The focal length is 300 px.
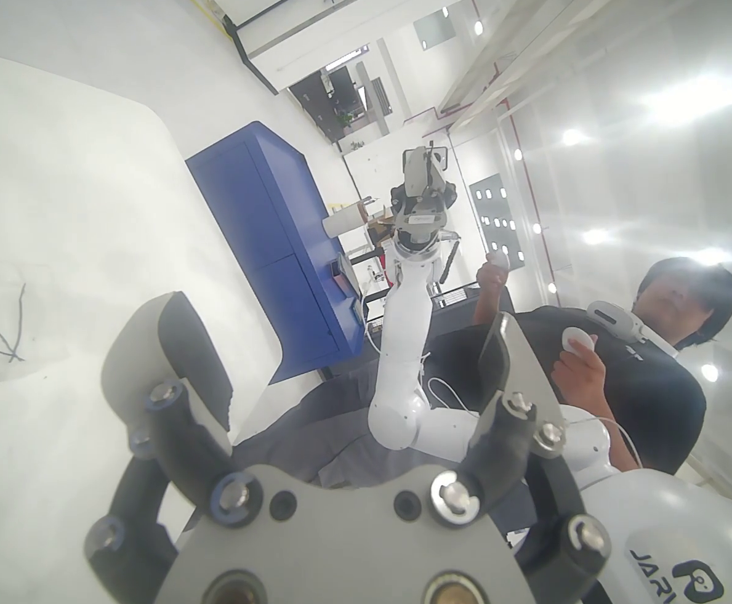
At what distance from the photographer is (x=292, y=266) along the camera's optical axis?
0.734 metres

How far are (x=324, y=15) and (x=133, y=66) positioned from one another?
3007 millimetres

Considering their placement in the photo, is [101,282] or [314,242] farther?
[314,242]

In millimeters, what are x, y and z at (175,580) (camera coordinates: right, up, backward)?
(-33, -49, -46)

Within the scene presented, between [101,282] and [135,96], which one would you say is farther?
[135,96]

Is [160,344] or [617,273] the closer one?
[160,344]

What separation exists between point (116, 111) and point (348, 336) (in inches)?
26.13

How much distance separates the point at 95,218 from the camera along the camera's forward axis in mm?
353

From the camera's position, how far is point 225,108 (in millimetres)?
2578

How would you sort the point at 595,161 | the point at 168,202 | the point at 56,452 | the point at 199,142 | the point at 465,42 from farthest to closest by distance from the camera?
the point at 465,42 > the point at 595,161 > the point at 199,142 > the point at 168,202 > the point at 56,452

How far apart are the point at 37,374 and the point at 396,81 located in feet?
23.446

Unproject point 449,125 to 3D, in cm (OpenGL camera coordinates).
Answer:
(184.3, 389.7, -649.1)

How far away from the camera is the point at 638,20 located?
317.8 centimetres

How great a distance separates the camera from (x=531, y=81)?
5.106 m

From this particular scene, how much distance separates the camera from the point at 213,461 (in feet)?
0.216

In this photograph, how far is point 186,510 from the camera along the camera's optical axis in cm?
33.7

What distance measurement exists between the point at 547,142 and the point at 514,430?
667.5 centimetres

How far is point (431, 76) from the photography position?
5.733 m

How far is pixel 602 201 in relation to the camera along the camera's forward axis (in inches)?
179.13

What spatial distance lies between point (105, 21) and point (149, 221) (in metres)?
2.057

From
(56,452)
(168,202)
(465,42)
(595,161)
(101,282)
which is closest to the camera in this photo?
(56,452)

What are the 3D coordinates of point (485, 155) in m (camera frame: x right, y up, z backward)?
(2.639, 3.234, -6.519)

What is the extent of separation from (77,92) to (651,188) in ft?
18.273
